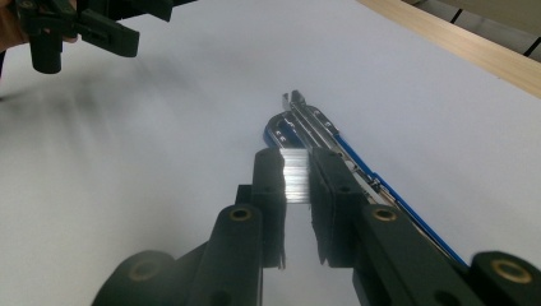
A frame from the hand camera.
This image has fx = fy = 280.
depth from camera for the spot at pixel [109, 128]
Answer: 28.2 centimetres from the camera.
I'm trying to tell which is farther from the camera, the spot at pixel [489, 157] or the spot at pixel [167, 109].
Answer: Probably the spot at pixel [167, 109].
How far back from the lens is the spot at pixel [22, 185]?
Answer: Close to 24.2 centimetres.
Give me the depth of the spot at pixel [79, 222].
Answer: It's about 21.6 centimetres away.
